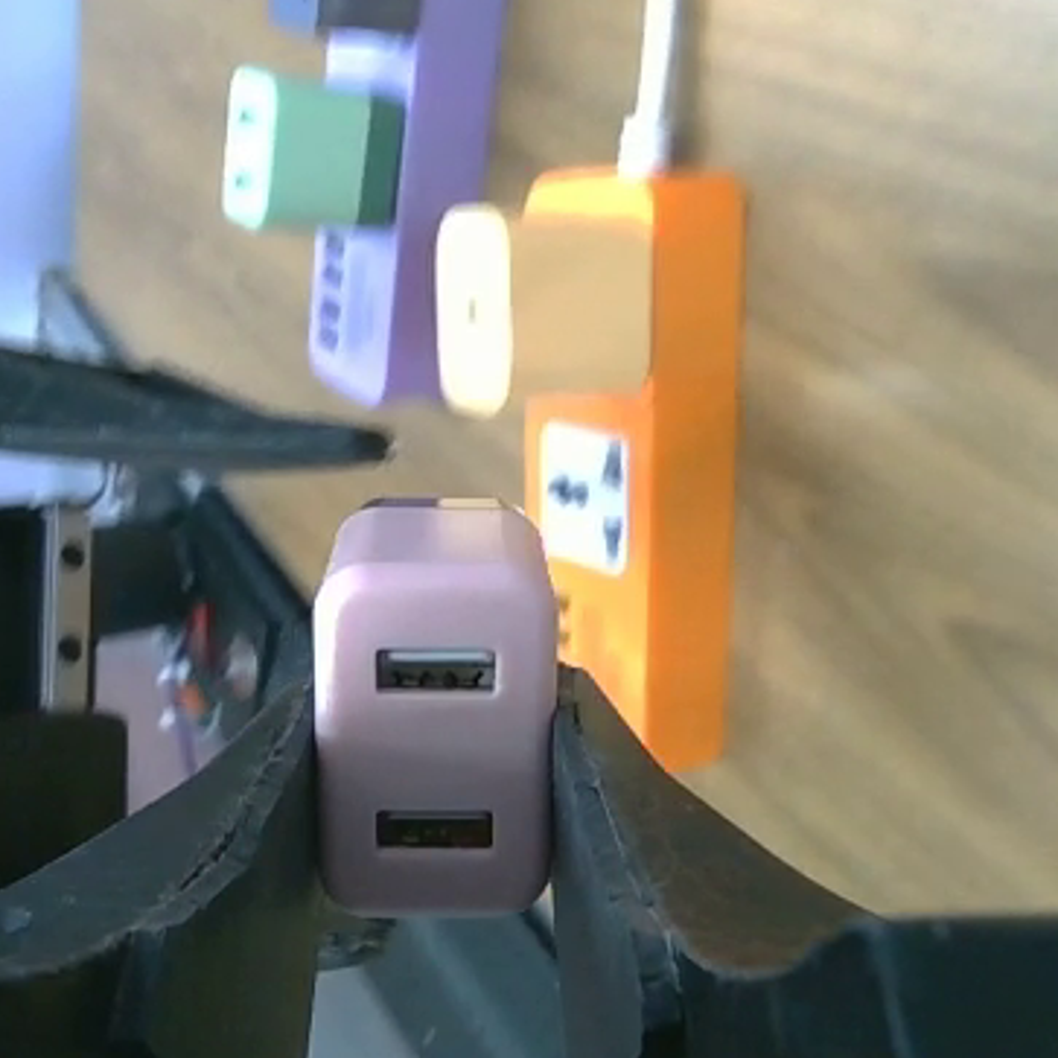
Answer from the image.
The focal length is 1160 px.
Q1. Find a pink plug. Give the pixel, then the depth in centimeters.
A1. x=435, y=773, 10.8 cm

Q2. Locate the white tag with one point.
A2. not found

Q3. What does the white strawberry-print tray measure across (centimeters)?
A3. not in view

